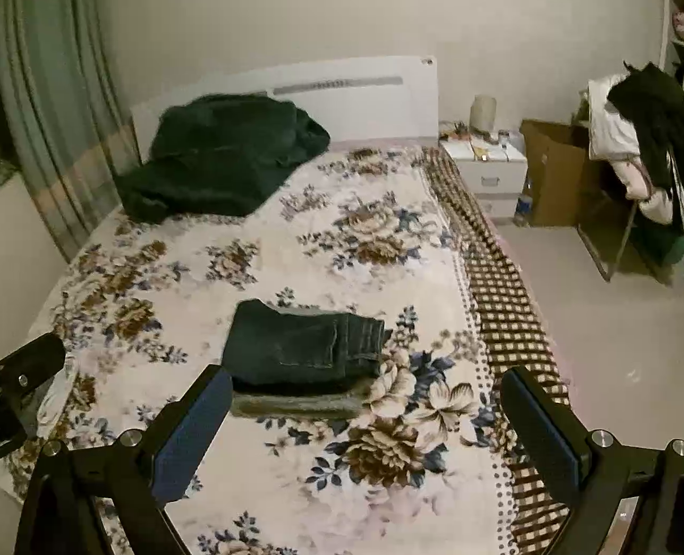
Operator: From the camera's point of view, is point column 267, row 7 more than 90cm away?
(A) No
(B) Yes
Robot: (B)
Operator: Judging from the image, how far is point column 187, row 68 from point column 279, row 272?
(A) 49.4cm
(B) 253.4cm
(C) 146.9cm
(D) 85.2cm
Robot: (C)
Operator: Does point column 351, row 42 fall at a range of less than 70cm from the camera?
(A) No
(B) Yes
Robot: (A)
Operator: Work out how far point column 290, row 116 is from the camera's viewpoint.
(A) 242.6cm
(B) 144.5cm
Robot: (B)
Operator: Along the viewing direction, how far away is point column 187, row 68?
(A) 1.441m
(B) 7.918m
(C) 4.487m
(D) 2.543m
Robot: (A)
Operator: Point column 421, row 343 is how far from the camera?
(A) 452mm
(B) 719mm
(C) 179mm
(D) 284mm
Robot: (B)
